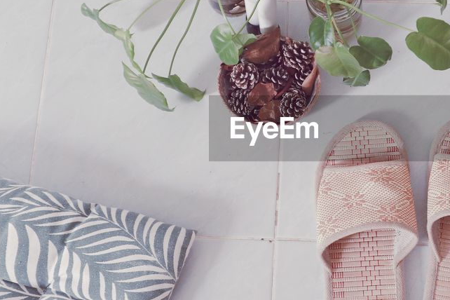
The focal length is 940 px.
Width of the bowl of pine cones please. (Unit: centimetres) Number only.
10
